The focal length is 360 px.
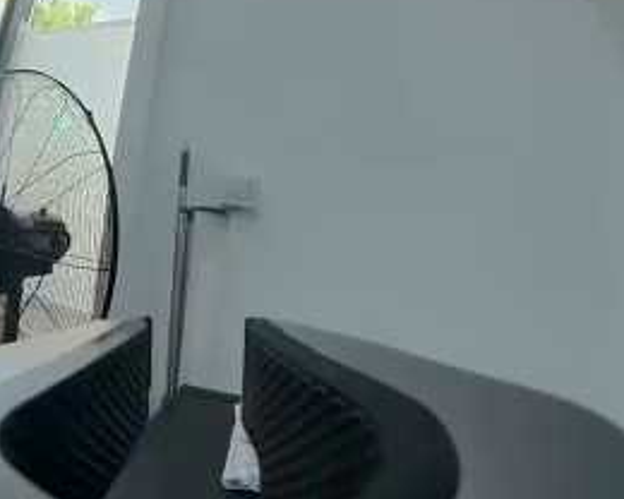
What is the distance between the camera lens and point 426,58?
2.970ft

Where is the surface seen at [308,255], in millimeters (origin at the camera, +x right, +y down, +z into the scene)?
(-8, 15, 919)

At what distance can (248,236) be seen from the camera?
35.83 inches

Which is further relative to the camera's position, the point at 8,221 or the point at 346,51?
the point at 346,51

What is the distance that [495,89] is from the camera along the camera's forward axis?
0.919 meters

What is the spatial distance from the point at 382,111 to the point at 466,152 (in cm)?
23.9

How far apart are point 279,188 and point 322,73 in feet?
1.080

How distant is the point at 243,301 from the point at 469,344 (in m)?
0.567

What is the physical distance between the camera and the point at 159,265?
0.902 m

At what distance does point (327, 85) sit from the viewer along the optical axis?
0.898m

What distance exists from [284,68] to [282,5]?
20.1 cm

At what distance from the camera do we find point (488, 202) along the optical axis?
0.932m

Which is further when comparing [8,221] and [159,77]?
[159,77]

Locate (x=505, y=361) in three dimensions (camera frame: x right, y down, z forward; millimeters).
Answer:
(492, 293, 953)

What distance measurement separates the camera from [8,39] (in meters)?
1.116

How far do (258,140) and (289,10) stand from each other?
15.52 inches

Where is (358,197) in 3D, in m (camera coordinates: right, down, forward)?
(0.117, -0.123, 0.917)

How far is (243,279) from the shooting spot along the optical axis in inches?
36.04

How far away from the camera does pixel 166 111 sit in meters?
0.882

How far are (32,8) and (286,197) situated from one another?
169.7 cm
